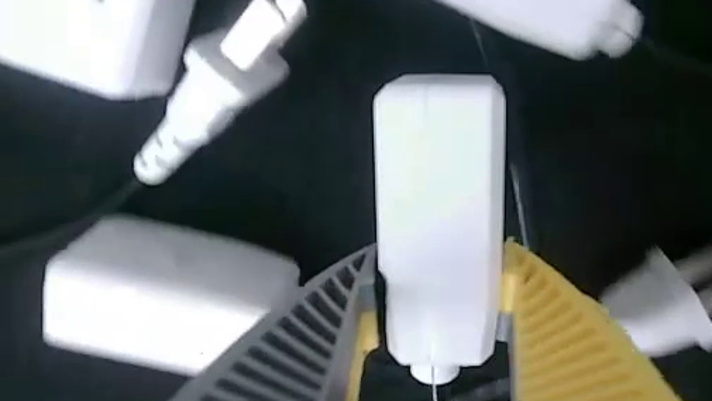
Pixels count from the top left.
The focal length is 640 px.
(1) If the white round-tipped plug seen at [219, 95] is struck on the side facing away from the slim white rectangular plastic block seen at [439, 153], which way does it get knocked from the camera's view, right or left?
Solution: right
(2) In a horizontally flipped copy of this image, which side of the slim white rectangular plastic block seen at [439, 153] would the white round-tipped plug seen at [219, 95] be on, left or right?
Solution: right
